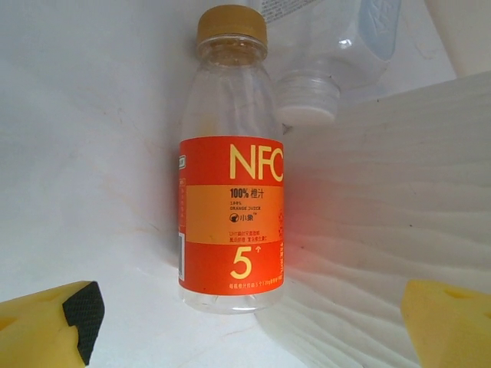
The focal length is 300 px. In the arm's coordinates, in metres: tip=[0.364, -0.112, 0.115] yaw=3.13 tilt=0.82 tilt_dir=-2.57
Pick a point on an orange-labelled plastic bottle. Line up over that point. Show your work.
Orange-labelled plastic bottle: at (232, 215)
Going straight down, the gripper lands at: (134, 244)
Offset right in the image: about 0.026 m
Offset up in the image: about 0.019 m
Image right, in the arm's axes = (cos(yaw), sin(yaw)) = (cos(3.13), sin(3.13)) = (-1.000, 0.012)
Image up, in the arm's axes = (-sin(yaw), cos(yaw)) = (-0.012, -1.000)
Move = offset right * image right + offset up * image up = 0.026 * (-1.000, 0.012) + 0.019 * (-0.012, -1.000) = (-0.026, -0.019) m
Goal = tip + move = (0.364, -0.112) + (-0.026, -0.019) = (0.338, -0.131) m
Length of the move = sqrt((-0.026)^2 + (-0.019)^2) = 0.032 m
Lined up already (within 0.02 m)? 0.032 >= 0.02, so no
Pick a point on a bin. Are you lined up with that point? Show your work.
Bin: at (383, 199)
Going straight down, the gripper lands at: (134, 244)
Offset right in the image: about 0.082 m
Offset up in the image: about 0.025 m
Image right, in the arm's axes = (cos(yaw), sin(yaw)) = (cos(3.13), sin(3.13)) = (-1.000, 0.012)
Image up, in the arm's axes = (-sin(yaw), cos(yaw)) = (-0.012, -1.000)
Move = offset right * image right + offset up * image up = 0.082 * (-1.000, 0.012) + 0.025 * (-0.012, -1.000) = (-0.082, -0.024) m
Goal = tip + move = (0.364, -0.112) + (-0.082, -0.024) = (0.282, -0.136) m
Length of the move = sqrt((-0.082)^2 + (-0.024)^2) = 0.085 m
Lined up (within 0.02 m)? 0.085 >= 0.02, so no
